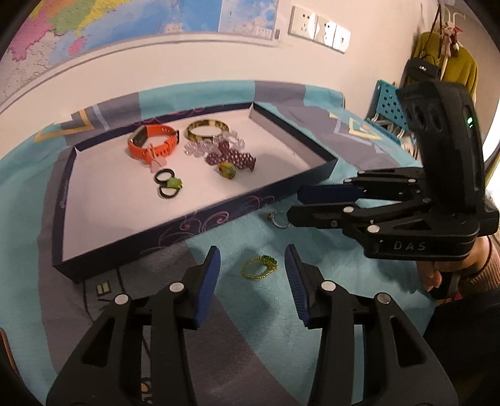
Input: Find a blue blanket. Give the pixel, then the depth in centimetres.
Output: (284, 354), 9.7 centimeters
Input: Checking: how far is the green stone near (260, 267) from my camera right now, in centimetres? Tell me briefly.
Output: Approximately 14.1 centimeters.
